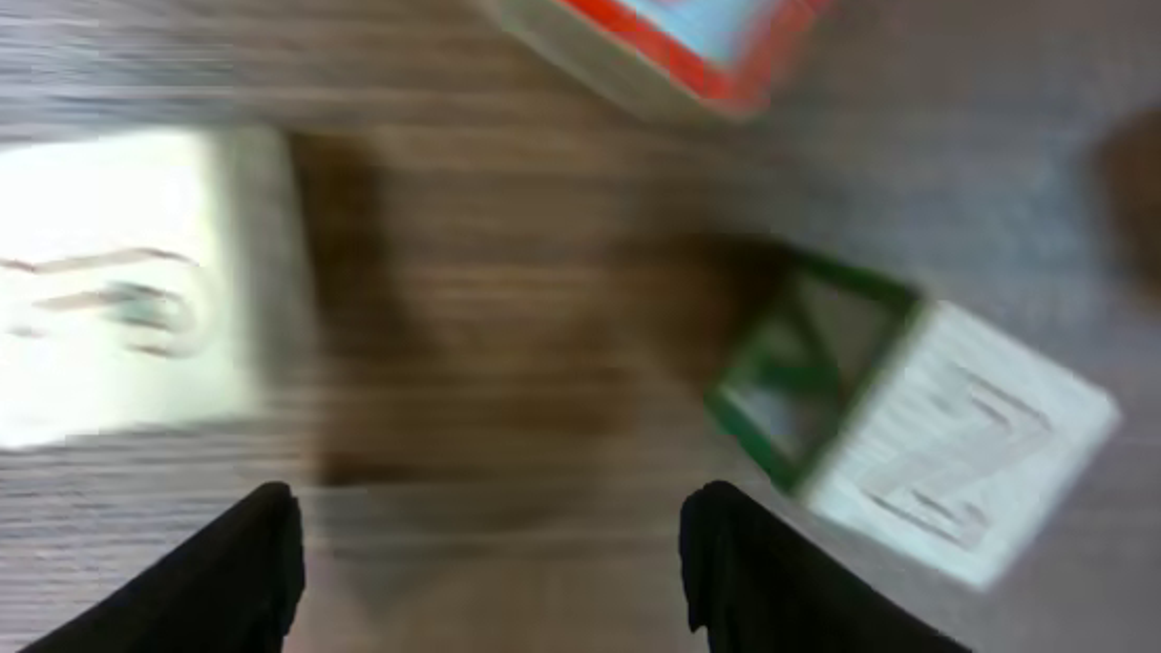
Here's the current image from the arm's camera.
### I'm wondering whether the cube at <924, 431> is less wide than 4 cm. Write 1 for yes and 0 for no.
1

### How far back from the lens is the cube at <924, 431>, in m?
It's about 0.080 m away.

